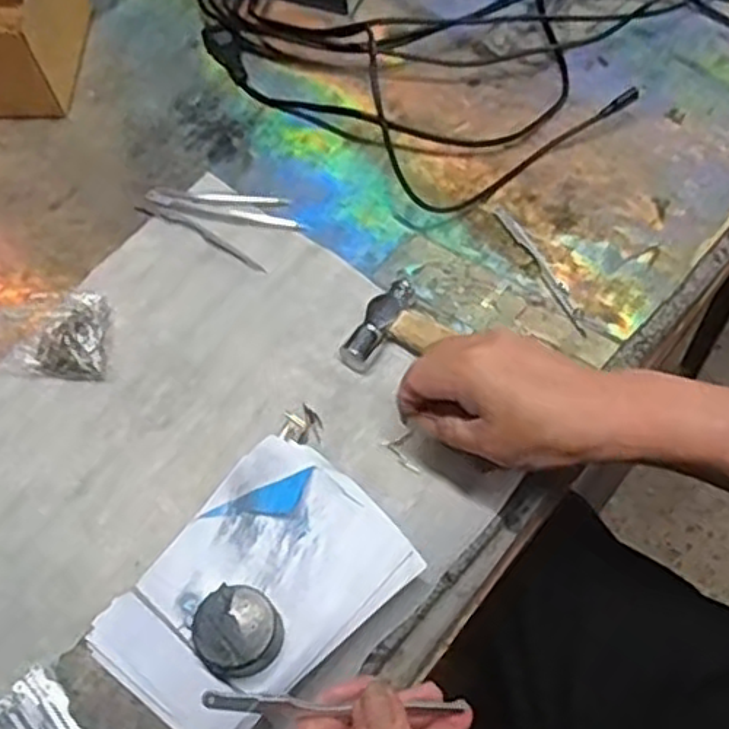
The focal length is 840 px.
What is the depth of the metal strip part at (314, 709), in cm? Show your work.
Opposite edges: (201, 700), (466, 712)
Real span: about 10.4 cm
Apparent span = sqrt((466 - 201)^2 + (712 - 700)^2) = 265 px
Distance = focal length * real span / apparent span = 840 * 10.4 / 265 = 33.0 cm
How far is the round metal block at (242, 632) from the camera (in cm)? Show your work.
Opposite edges: (226, 583), (226, 682)
Real span: about 4.5 cm
Apparent span = 682 - 583 = 99 px
Distance = focal length * real span / apparent span = 840 * 4.5 / 99 = 38.2 cm
